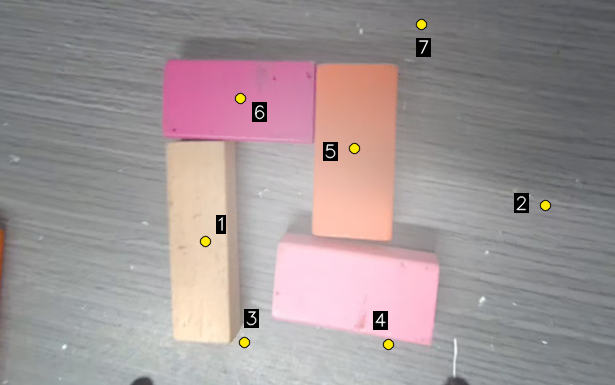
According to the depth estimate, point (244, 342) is 19.5 centimetres from the camera.
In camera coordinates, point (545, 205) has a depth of 16.6 centimetres.
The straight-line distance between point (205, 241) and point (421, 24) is 11.4 centimetres.
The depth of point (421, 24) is 16.4 centimetres.
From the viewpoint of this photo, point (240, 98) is 16.5 centimetres away.
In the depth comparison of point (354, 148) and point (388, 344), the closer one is point (354, 148).
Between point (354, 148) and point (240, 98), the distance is 4.6 centimetres.
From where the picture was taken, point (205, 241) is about 17.6 centimetres away.
